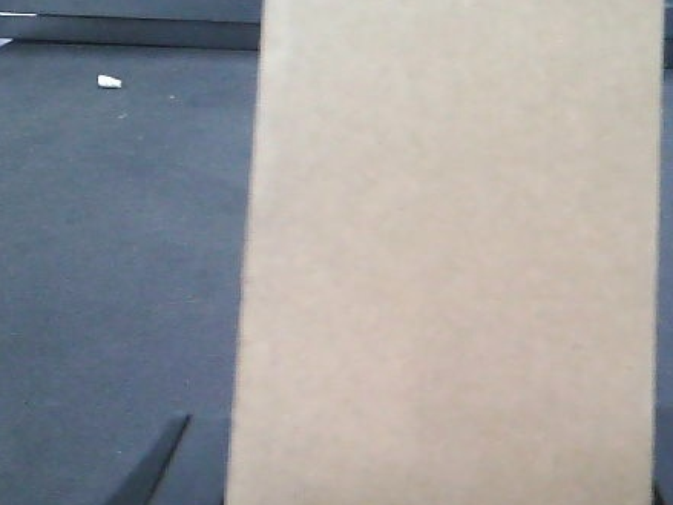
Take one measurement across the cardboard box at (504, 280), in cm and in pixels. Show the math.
Physical size ≈ 4.8 cm
Edge pixels: (242, 274), (656, 284)
Size in pixels = sqrt((656 - 242)^2 + (284 - 274)^2) = 414 px
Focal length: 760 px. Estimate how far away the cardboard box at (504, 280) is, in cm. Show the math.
Distance from the camera = focal length * physical size / size in pixels = 760 * 4.8 / 414 = 8.8 cm
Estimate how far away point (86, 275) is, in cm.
66.5
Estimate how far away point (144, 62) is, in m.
1.083
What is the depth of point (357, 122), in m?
0.090
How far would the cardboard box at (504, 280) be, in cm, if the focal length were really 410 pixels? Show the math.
Distance from the camera = focal length * physical size / size in pixels = 410 * 4.8 / 414 = 4.8 cm
